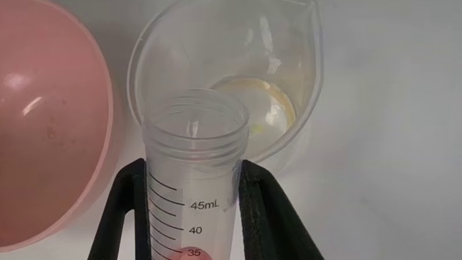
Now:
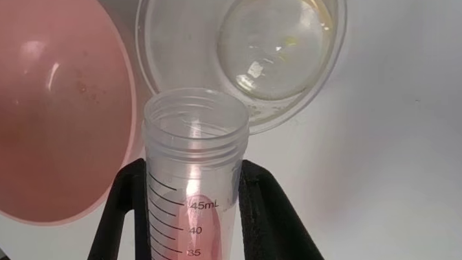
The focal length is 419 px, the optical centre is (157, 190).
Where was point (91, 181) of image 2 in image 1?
[38, 223]
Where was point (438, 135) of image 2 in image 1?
[379, 236]
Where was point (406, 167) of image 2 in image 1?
out of view
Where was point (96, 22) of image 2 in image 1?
[84, 73]
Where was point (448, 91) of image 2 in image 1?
[390, 197]
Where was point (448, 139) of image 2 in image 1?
[387, 241]
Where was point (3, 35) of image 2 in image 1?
out of view
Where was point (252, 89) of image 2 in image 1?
hidden
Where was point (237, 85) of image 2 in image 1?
hidden
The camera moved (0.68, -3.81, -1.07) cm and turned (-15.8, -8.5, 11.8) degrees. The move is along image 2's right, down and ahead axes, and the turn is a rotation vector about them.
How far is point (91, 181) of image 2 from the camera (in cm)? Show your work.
In image 1: (38, 223)
Lens distortion: small
With the camera's turn undone = (38, 223) rotated by (15.8, 8.5, -11.8) degrees = (99, 125)
Parallax in y = 125 - 181 = -56 px
Pixels from centre = 125 - 190 = -65 px
Depth = (focal length * move down - pixels from centre * move ahead) / parallax = (419 * (-3.81) - (-65) * (-1.07)) / (-56) = (-1596.39 - 69.55) / (-56) = -1665.94 / (-56) = 29.7 cm
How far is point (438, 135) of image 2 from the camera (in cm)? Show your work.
In image 1: (379, 236)
Lens distortion: small
With the camera's turn undone = (379, 236) rotated by (15.8, 8.5, -11.8) degrees = (466, 59)
Parallax in y = 59 - 135 = -76 px
Pixels from centre = 59 - 190 = -131 px
Depth = (focal length * move down - pixels from centre * move ahead) / parallax = (419 * (-3.81) - (-131) * (-1.07)) / (-76) = (-1596.39 - 140.17) / (-76) = -1736.56 / (-76) = 22.8 cm
